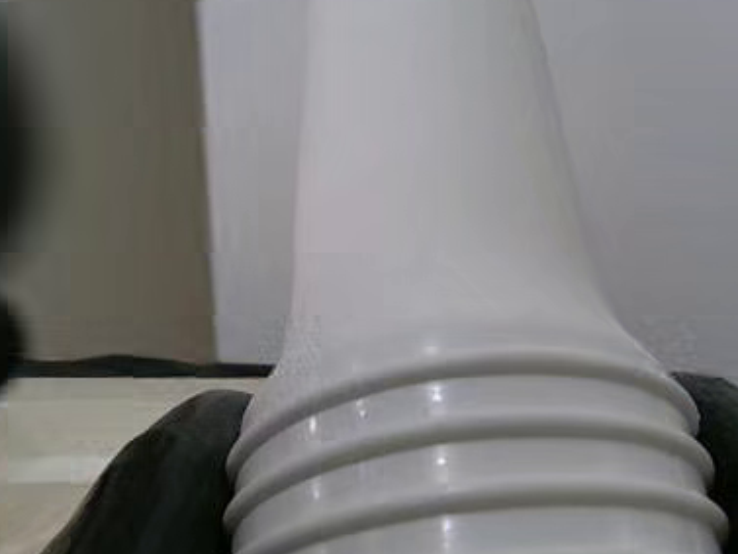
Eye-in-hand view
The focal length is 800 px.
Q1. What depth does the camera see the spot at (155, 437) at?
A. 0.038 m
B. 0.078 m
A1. B

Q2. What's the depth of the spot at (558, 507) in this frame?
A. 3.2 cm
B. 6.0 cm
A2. B

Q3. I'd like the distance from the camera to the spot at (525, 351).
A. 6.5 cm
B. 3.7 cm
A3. A

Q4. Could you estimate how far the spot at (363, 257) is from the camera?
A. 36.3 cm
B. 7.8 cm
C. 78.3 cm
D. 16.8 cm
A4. B

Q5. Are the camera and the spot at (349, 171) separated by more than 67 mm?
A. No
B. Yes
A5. B

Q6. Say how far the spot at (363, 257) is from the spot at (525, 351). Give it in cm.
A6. 2.0 cm

